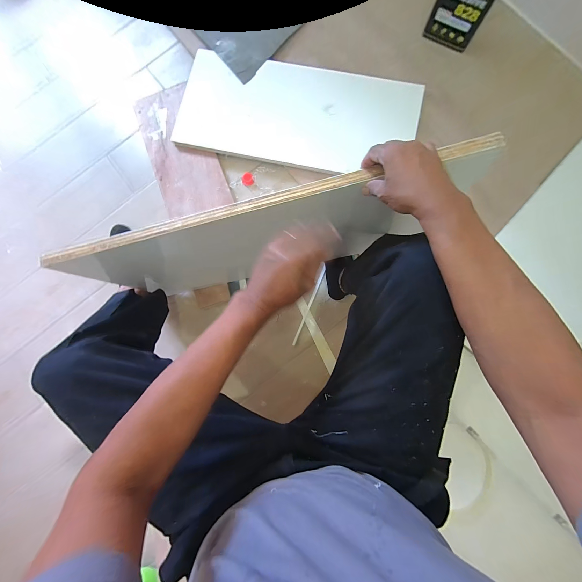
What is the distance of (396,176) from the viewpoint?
0.32 m

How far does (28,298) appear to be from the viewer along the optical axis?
2.792ft

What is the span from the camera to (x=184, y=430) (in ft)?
0.92

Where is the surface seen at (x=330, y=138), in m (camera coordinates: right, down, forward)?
(0.137, -0.522, 0.853)

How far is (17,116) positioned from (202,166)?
1157 millimetres

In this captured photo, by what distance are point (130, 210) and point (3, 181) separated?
484 mm

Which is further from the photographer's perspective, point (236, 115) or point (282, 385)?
point (236, 115)

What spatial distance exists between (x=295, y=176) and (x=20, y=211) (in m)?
0.98

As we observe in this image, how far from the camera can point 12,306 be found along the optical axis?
854 mm

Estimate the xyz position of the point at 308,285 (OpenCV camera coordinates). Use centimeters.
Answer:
(2.4, -0.7, 33.5)

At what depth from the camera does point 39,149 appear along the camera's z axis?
90.4cm

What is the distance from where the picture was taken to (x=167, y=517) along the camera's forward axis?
0.35m

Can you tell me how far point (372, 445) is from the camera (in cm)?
33.2

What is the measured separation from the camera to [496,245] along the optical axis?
27.1cm

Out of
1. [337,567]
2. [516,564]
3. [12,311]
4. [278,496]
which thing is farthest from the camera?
[12,311]

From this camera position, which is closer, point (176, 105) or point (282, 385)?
point (282, 385)

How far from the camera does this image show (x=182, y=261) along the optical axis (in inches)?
31.20

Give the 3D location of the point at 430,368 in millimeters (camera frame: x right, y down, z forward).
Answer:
(173, 95, 307)

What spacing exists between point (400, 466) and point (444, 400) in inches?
4.18

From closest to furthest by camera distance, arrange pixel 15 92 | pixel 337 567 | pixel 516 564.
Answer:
pixel 337 567 → pixel 516 564 → pixel 15 92

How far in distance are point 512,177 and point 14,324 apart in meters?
1.73

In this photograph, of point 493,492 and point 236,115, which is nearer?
point 493,492

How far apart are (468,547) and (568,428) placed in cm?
81.6
